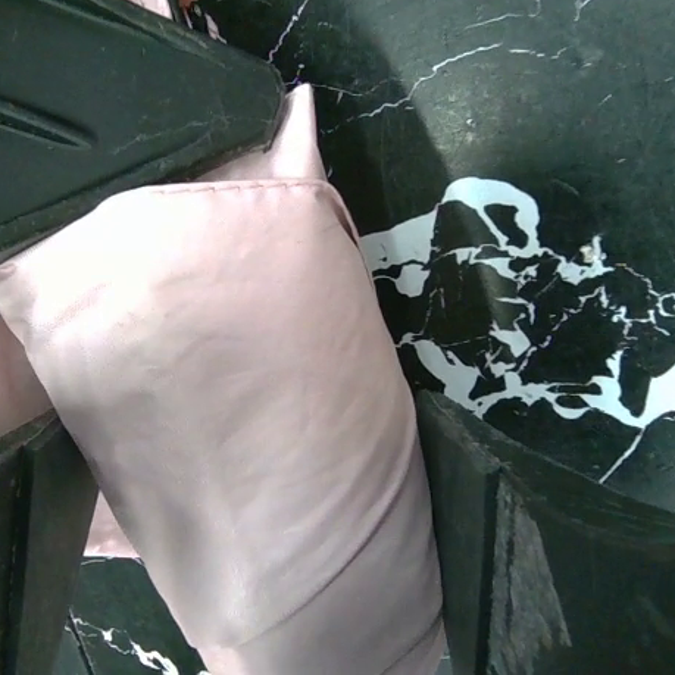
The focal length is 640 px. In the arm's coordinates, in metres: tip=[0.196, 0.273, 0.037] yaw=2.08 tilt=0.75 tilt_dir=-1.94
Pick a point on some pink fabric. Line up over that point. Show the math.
Pink fabric: at (188, 328)
Where the gripper would land: (258, 403)
Error right in the picture ≈ 0.009 m (as if seen from straight overhead; perspective puts the point's pixel left of the landing spot)
Error up in the picture ≈ 0.030 m
Picture right, in the arm's axes = (cos(yaw), sin(yaw)) = (cos(2.08), sin(2.08)) = (-0.487, 0.873)
Picture up, in the arm's axes = (-sin(yaw), cos(yaw)) = (-0.873, -0.487)
Move = error right × picture right + error up × picture up = 0.009 × (-0.487, 0.873) + 0.030 × (-0.873, -0.487) = (-0.031, -0.007) m
Goal = tip + move = (0.196, 0.273) + (-0.031, -0.007) = (0.165, 0.266) m
Distance to move = √((-0.031)² + (-0.007)²) = 0.032 m
Lined up to begin with (within 0.02 m)? 0.032 ≥ 0.02, so no
